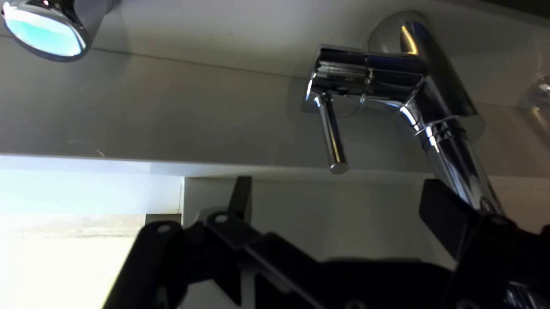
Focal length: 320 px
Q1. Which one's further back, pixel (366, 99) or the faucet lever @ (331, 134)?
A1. pixel (366, 99)

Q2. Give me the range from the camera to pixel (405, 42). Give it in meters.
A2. ~0.251 m

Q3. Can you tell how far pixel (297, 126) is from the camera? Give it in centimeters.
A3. ~26.9 cm

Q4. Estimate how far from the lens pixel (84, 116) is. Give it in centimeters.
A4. ~21.6 cm

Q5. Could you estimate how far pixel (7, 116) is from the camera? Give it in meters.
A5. ~0.201 m

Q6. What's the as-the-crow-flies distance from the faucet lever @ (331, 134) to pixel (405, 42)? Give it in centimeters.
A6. ~12.1 cm

